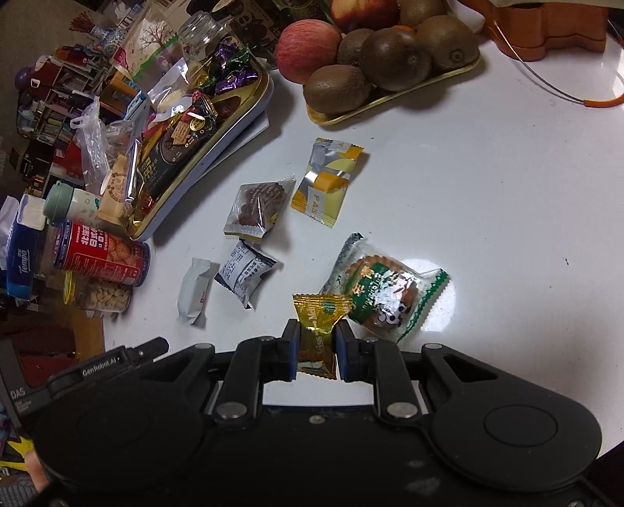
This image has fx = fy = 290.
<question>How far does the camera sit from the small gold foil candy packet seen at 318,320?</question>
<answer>around 14.5 cm</answer>
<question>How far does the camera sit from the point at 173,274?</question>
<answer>around 36.5 cm</answer>
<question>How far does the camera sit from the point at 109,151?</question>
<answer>around 47.1 cm</answer>
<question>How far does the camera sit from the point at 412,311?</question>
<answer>around 18.6 cm</answer>
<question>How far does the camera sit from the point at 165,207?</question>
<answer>around 34.0 cm</answer>
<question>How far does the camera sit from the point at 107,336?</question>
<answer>around 47.0 cm</answer>
